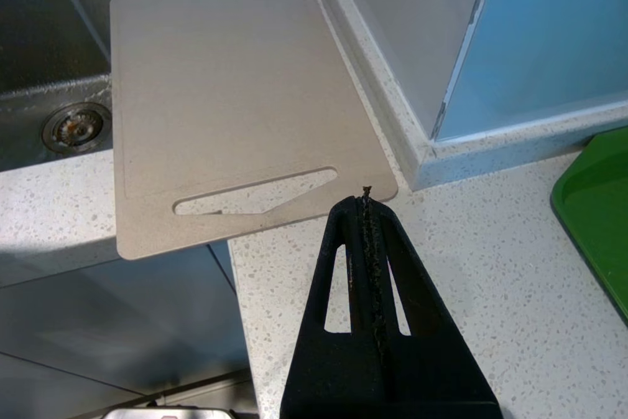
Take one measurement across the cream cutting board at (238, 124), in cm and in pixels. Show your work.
Actual span: about 25.3 cm
Endpoints: (113, 129), (369, 119)
Apparent span = sqrt((369 - 113)^2 + (129 - 119)^2) = 256 px
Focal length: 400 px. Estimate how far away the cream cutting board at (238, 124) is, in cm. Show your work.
Distance = focal length * actual span / apparent span = 400 * 25.3 / 256 = 39.5 cm
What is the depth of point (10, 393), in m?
0.598
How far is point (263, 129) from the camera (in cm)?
38.9
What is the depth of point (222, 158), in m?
0.376
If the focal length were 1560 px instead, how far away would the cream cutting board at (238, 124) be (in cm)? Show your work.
Distance = focal length * actual span / apparent span = 1560 * 25.3 / 256 = 154.2 cm
